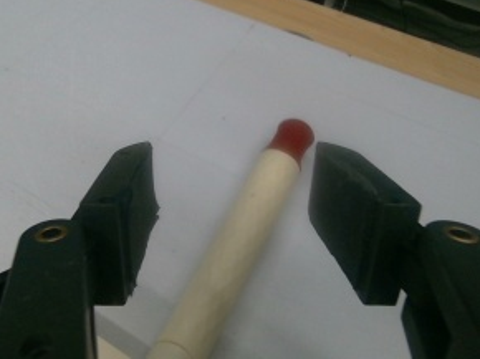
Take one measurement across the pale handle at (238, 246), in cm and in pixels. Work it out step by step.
True size ≈ 2.0 cm
Opposite edges: (218, 235), (257, 257)
Size in pixels = √((257 − 218)² + (257 − 235)²) = 45 px
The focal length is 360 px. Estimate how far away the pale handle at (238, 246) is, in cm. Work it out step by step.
Depth = focal length × true size ÷ size in pixels = 360 × 2.0 ÷ 45 = 16.0 cm
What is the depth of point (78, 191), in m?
0.19
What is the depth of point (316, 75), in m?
0.26
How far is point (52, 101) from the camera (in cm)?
22.6
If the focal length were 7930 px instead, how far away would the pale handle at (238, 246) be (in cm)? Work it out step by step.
Depth = focal length × true size ÷ size in pixels = 7930 × 2.0 ÷ 45 = 352.4 cm
